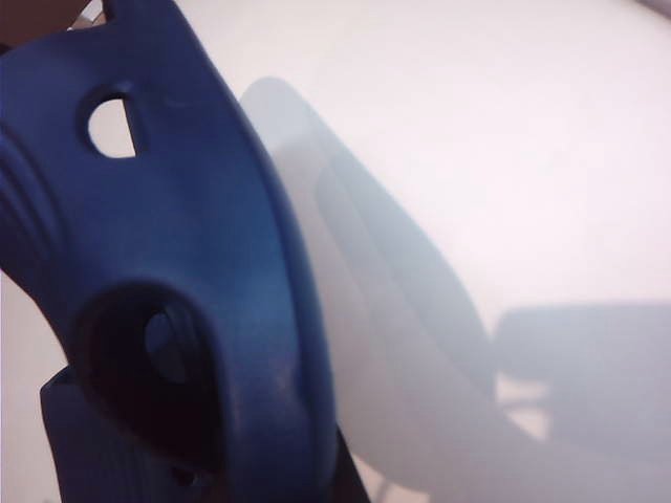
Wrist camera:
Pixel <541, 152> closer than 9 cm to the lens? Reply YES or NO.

NO

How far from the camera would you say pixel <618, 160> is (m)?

0.185

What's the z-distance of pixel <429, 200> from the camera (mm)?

236

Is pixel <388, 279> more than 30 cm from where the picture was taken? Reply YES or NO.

NO

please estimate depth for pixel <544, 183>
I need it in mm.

201

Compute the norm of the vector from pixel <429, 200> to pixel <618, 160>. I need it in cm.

8.2

